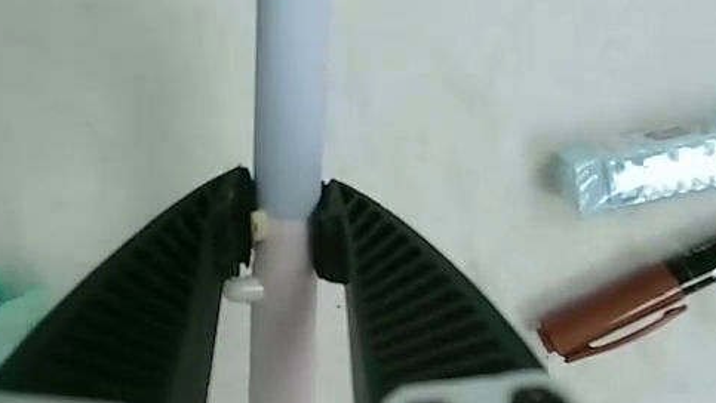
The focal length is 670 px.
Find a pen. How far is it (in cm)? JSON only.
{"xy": [575, 332], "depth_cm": 19.8}
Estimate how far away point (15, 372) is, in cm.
8.5
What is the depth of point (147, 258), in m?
0.108
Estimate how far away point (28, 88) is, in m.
0.212
